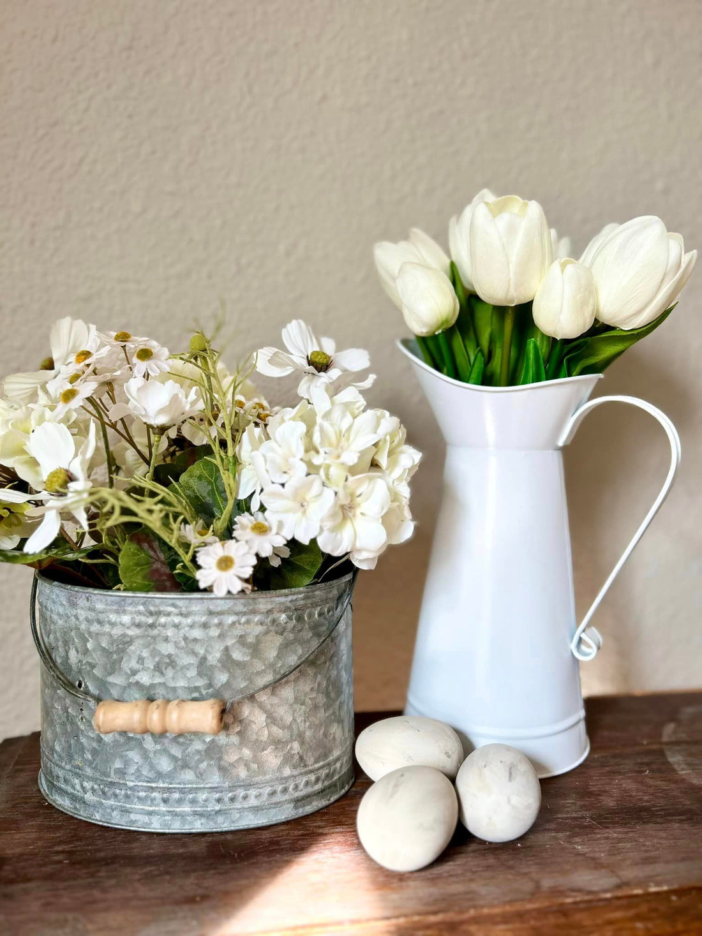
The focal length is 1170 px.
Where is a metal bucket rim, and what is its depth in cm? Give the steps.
Location: (200, 594)
Edges: (40, 580), (352, 580)
Apparent size = 352 − 40 = 312 px
True size ≈ 17.5 cm
Distance from the camera = focal length × true size ÷ apparent size = 1170 × 17.5 ÷ 312 = 65.6 cm
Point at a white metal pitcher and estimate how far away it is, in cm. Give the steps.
Location: (508, 567)
Edges: (505, 743), (512, 388)
Apparent size = √((512 − 505)² + (743 − 388)²) = 355 px
True size ≈ 22.2 cm
Distance from the camera = focal length × true size ÷ apparent size = 1170 × 22.2 ÷ 355 = 73.2 cm
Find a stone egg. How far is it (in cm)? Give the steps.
Location: (408, 746)
Edges: (356, 746), (461, 746)
Apparent size = 461 − 356 = 105 px
True size ≈ 6.2 cm
Distance from the camera = focal length × true size ÷ apparent size = 1170 × 6.2 ÷ 105 = 69.1 cm
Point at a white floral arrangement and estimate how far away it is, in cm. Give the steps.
Location: (531, 293)
Edges: (391, 298), (686, 282)
Apparent size = √((686 − 391)² + (298 − 282)²) = 295 px
True size ≈ 17.9 cm
Distance from the camera = focal length × true size ÷ apparent size = 1170 × 17.9 ÷ 295 = 71.0 cm
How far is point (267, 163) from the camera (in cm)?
85.3
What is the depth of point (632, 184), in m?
0.90
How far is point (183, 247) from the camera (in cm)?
85.1
